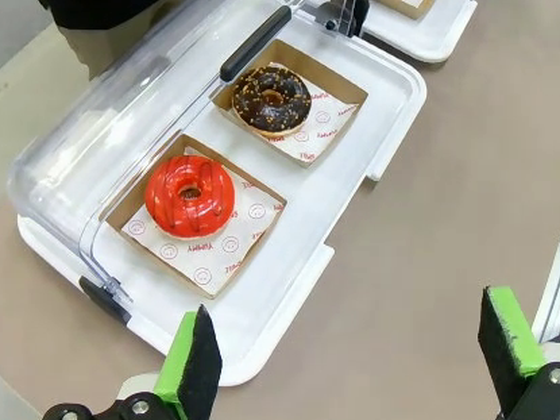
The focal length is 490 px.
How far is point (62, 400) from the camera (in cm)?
39.9
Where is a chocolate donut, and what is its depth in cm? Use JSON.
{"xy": [270, 97], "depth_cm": 56.8}
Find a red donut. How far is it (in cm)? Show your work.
Position in the image: (189, 189)
Endpoints: (145, 196), (234, 196)
Span in pixels = 234 - 145 = 89 px
Physical span: about 9.1 cm
Distance = focal length * physical span / span in pixels = 490 * 9.1 / 89 = 50.1 cm
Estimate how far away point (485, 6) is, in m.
0.762
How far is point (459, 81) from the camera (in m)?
0.665
